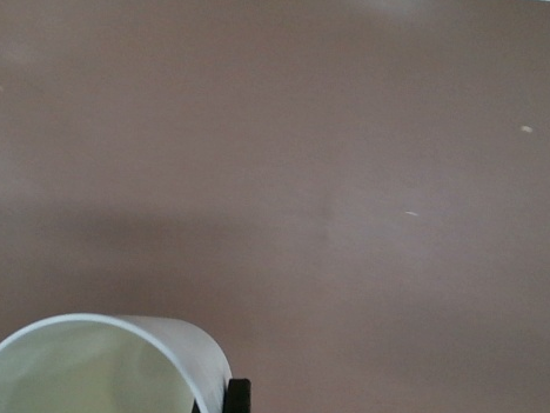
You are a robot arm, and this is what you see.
The spot at pixel <189, 278> is at a depth of 39.3 centimeters.
In the real scene, the spot at pixel <145, 319> and the spot at pixel <343, 181> are separated by 26.9 centimeters, point to point.
The spot at pixel <411, 342> has a depth from the camera of 39.8 centimeters.
Measured from the camera, the spot at pixel <56, 45> is 39.9 centimeters away.
From the camera's viewpoint, the closer of the spot at pixel <145, 319> and the spot at pixel <206, 197> is the spot at pixel <145, 319>.
The camera is separated from the spot at pixel <339, 77> by 40.8 centimeters.
A straight line from the spot at pixel <206, 197> to the spot at pixel <411, 342> would be 22.1 centimeters long.
